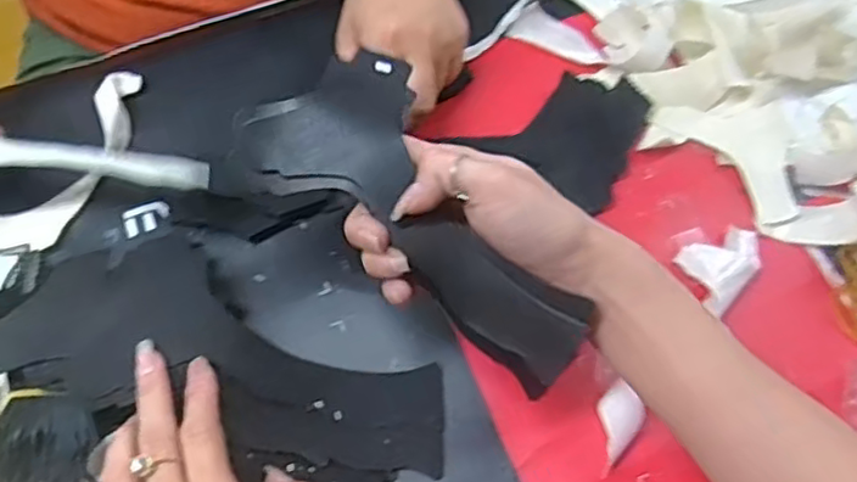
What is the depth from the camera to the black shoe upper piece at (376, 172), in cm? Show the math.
Edge pixels: (249, 109), (582, 344)
True span parallel to the image plane ≈ 19.7 cm
Span in pixels = sqrt((582 - 249)^2 + (344 - 109)^2) = 408 px
Focal length ≈ 750 px
Distance = focal length * true span / span in pixels = 750 * 19.7 / 408 = 36.2 cm
